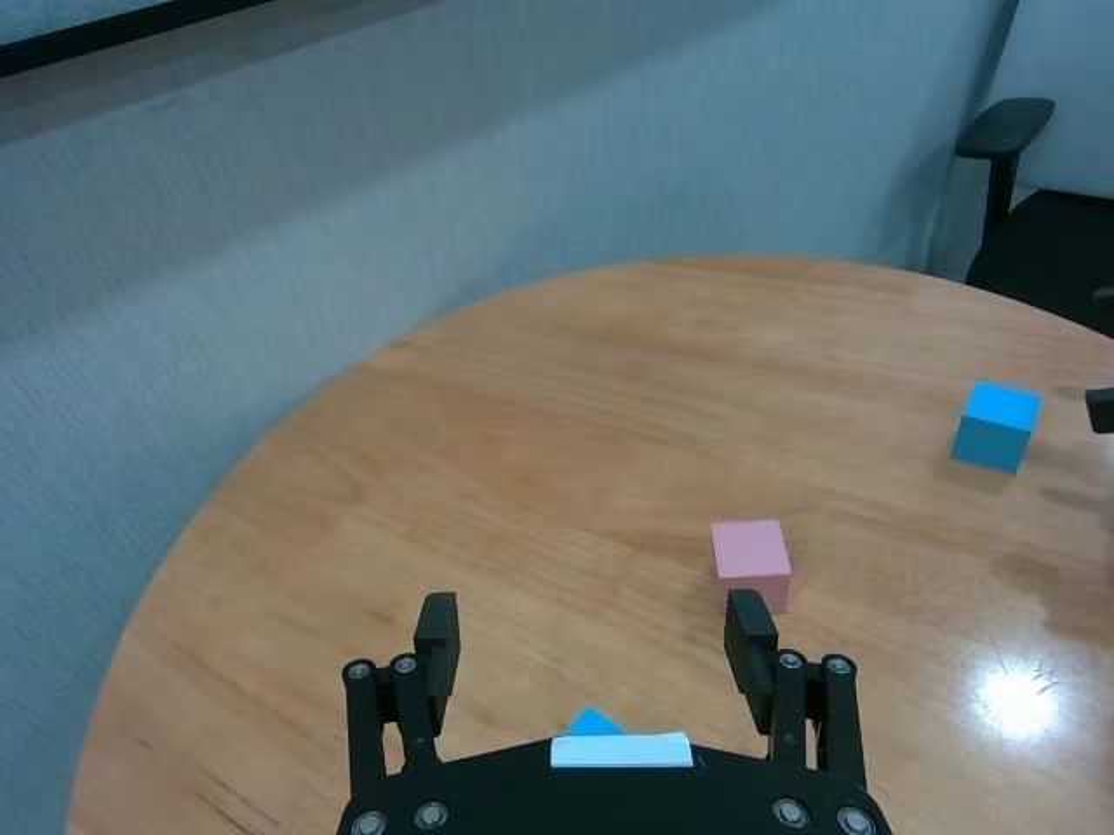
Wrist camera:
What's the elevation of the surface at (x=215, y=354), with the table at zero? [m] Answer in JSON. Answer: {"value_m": 0.060}
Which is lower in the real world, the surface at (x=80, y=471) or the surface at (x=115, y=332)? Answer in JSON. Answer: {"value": "surface at (x=80, y=471)"}
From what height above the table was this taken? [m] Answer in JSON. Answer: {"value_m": 0.279}
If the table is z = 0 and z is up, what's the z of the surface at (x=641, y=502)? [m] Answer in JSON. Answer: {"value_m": 0.000}
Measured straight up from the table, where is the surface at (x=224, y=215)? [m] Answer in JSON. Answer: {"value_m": 0.138}
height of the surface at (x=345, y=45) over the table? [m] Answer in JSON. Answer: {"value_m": 0.202}
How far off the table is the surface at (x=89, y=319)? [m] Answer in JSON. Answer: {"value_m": 0.116}
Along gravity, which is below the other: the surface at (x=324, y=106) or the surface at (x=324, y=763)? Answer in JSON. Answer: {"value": "surface at (x=324, y=763)"}
